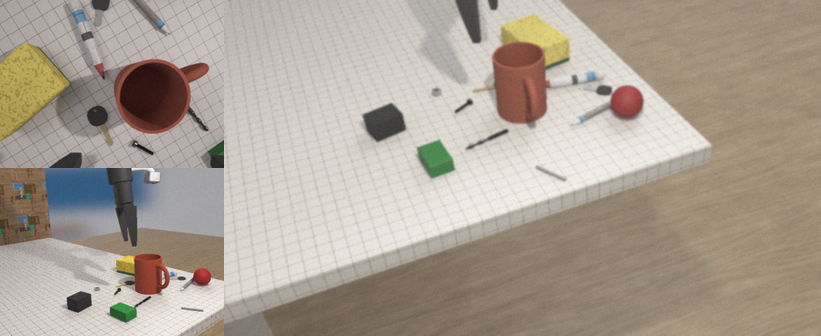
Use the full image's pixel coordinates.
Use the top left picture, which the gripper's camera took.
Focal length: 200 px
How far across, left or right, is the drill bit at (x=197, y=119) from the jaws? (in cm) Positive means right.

+8.2

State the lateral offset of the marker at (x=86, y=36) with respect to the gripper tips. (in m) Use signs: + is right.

-0.060

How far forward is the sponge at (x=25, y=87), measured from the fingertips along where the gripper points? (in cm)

7.3

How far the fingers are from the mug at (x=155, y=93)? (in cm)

12.3

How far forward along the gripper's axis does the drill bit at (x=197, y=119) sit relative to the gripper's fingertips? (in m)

0.119

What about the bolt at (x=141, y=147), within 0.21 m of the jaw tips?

Yes

